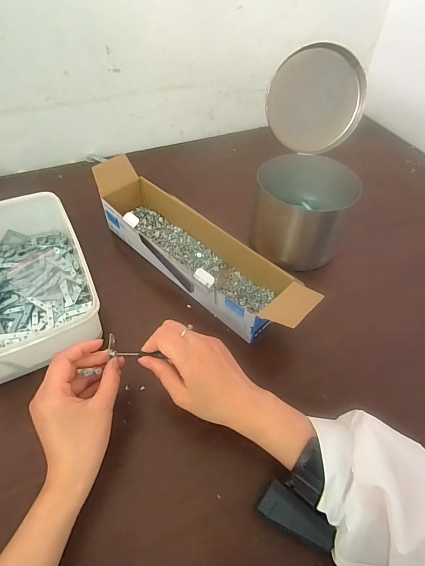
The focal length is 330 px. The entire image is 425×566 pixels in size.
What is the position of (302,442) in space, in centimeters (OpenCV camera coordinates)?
(8.5, 15.0, 31.4)

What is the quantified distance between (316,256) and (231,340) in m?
0.214

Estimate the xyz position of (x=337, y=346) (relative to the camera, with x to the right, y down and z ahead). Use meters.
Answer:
(0.167, 0.085, 0.443)

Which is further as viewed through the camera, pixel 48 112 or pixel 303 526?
pixel 48 112

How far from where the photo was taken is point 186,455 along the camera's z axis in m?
0.363

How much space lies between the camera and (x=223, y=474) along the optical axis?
35.0cm

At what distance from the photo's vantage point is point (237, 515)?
32.8 cm

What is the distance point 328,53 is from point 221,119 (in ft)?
1.212

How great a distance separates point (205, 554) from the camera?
31.0 cm

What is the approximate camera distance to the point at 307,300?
40.2cm

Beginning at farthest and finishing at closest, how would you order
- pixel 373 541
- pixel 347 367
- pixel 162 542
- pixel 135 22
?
pixel 135 22 → pixel 347 367 → pixel 162 542 → pixel 373 541

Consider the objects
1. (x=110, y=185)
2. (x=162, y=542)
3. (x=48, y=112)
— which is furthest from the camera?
(x=48, y=112)

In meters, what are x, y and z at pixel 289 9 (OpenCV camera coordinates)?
(0.165, -0.586, 0.701)

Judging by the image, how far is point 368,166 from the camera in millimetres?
726

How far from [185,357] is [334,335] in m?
0.237

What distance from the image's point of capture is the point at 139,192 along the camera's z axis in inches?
23.34

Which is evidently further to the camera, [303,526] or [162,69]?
[162,69]

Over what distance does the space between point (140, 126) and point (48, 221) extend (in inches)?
13.47

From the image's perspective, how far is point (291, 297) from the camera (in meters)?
0.405

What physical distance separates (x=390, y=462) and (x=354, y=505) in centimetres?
5.4

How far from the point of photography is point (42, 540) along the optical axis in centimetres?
27.2

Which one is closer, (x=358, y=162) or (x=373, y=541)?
(x=373, y=541)

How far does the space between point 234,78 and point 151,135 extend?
0.773 feet
